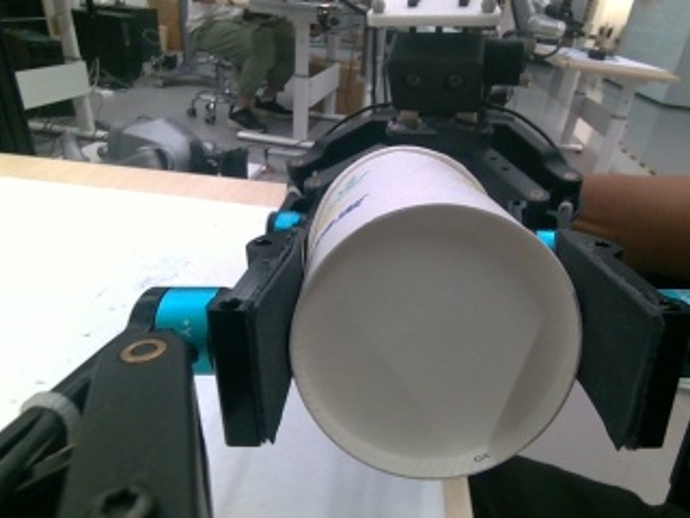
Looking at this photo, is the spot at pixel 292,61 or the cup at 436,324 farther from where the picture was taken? the spot at pixel 292,61
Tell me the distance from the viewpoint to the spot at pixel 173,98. 3442 millimetres
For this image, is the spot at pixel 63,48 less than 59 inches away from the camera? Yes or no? no
